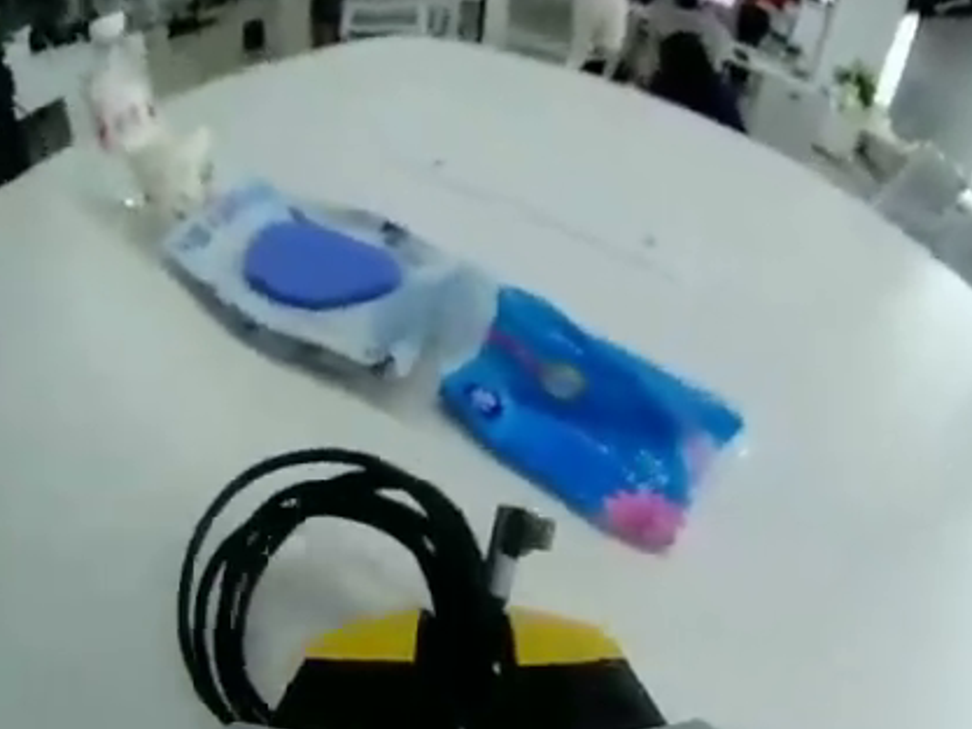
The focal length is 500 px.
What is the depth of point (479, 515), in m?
0.21
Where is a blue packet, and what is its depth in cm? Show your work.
Location: (595, 415)
Endpoints: (542, 487), (626, 350)
Size in pixels = √((626 − 542)² + (487 − 350)²) = 161 px
True size ≈ 7.4 cm
Depth = focal length × true size / size in pixels = 500 × 7.4 / 161 = 23.0 cm
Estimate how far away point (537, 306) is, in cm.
22.5
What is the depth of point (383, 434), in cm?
23.0
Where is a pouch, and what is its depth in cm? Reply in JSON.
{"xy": [320, 275], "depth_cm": 27.8}
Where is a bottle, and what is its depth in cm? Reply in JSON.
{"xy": [124, 91], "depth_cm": 27.2}
